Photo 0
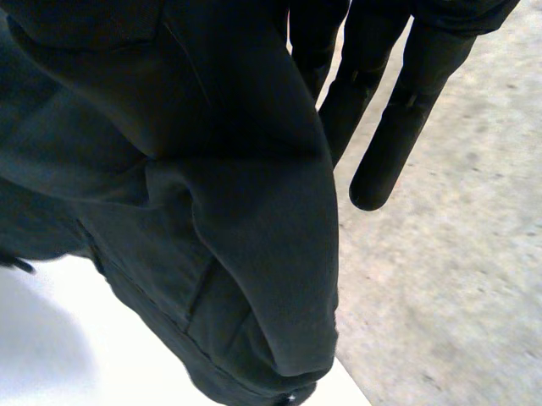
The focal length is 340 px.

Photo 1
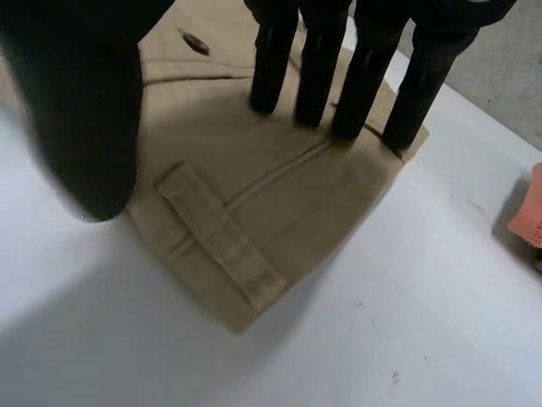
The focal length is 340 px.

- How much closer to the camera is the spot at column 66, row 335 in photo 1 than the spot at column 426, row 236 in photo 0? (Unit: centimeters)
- 44.8 centimetres
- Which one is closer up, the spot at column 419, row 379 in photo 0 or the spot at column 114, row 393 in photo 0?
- The spot at column 114, row 393 in photo 0
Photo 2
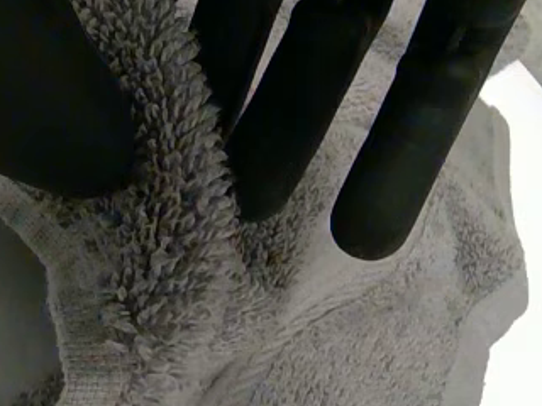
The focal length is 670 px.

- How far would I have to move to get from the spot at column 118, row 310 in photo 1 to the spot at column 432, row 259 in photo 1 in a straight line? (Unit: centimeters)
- Around 18.8 centimetres
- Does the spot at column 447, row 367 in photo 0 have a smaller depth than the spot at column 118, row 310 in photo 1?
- Nope
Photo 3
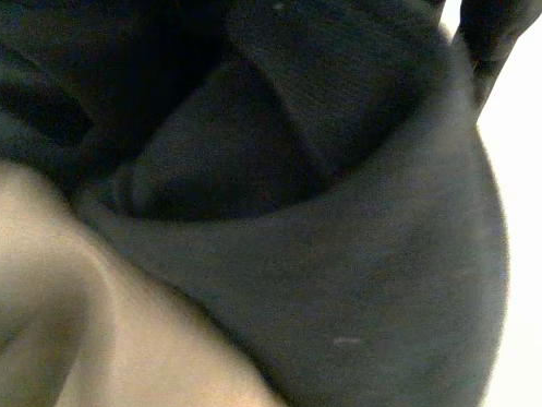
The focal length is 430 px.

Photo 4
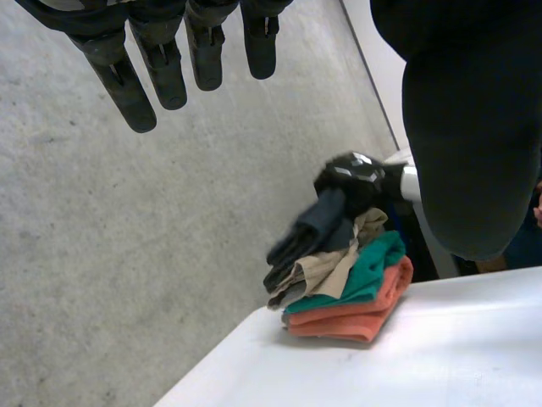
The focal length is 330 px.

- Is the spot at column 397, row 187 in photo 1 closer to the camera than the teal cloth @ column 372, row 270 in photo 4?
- Yep
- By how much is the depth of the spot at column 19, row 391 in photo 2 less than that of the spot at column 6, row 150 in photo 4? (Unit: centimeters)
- 45.9 centimetres
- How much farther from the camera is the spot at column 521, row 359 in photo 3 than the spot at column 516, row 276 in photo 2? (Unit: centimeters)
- 19.9 centimetres
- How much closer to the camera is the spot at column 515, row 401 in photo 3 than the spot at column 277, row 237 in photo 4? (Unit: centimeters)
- 62.5 centimetres
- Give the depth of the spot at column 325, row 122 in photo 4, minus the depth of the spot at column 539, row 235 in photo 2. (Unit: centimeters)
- 130.8 centimetres
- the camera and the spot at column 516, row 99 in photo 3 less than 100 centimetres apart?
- Yep
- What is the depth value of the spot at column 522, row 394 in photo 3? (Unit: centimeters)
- Around 51.2 centimetres
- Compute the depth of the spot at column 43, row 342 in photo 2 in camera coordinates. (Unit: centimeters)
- Around 14.1 centimetres
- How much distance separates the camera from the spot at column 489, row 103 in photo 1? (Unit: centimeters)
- Around 58.1 centimetres
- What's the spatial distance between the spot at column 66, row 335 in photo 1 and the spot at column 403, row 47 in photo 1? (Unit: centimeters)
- Around 68.1 centimetres
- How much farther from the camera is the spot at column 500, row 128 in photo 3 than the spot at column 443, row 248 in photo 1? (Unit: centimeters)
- 32.5 centimetres
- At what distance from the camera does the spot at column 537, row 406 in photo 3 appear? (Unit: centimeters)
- Around 51.2 centimetres
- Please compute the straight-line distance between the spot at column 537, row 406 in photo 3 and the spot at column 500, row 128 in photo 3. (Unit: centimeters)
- Around 35.1 centimetres
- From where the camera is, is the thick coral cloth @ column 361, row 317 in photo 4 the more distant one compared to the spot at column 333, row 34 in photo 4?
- Nope
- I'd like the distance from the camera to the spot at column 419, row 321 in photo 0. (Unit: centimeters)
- Around 54.4 centimetres
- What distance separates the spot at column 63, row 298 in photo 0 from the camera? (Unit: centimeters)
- Around 31.6 centimetres
